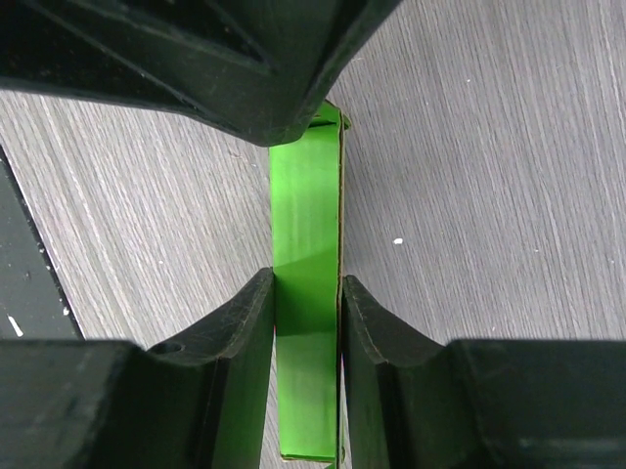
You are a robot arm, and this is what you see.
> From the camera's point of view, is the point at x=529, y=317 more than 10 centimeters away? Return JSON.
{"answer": true}
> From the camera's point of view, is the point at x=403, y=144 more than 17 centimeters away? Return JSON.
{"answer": true}
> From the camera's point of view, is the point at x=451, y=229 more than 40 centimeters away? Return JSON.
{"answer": false}
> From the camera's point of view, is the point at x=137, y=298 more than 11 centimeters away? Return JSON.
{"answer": true}
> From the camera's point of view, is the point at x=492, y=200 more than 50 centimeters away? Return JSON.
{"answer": false}
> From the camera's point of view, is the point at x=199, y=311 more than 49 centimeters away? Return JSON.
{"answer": false}
